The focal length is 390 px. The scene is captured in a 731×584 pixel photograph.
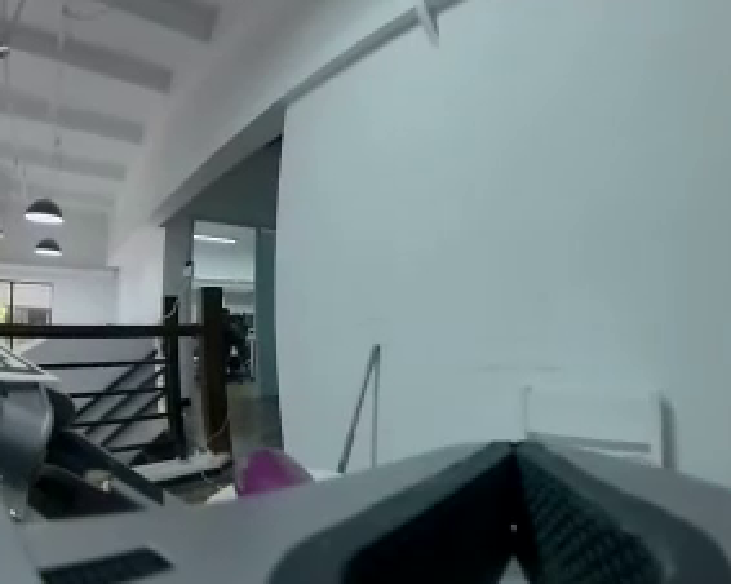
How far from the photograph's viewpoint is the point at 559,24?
2.696 feet

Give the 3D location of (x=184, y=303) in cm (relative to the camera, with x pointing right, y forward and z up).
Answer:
(-183.4, 415.3, -13.7)

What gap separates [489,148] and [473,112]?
141 millimetres

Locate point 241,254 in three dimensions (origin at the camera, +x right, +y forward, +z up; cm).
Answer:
(-168.2, 555.3, 47.8)

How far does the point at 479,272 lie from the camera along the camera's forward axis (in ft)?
3.352

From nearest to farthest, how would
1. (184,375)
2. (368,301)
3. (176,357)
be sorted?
(368,301), (176,357), (184,375)

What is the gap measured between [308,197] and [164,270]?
12.585 feet

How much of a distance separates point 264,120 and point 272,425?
2803 mm

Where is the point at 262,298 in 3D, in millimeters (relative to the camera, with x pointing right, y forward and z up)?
(-1329, 5332, -91)

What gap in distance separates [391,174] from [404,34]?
1.857 ft

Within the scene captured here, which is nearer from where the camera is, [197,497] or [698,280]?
[698,280]

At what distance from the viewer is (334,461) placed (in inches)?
61.37

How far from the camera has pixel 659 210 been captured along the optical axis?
640 mm

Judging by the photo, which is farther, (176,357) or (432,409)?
(176,357)

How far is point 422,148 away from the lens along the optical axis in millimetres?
1204

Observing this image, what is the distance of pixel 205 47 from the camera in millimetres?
3396

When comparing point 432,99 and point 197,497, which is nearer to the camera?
point 432,99

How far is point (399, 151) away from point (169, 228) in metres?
4.396

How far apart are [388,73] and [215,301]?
207.8 cm

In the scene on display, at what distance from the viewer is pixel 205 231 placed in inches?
205.69

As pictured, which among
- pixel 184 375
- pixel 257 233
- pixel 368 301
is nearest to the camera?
pixel 368 301

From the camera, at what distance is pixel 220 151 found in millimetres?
2630

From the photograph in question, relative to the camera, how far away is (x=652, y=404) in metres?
0.641
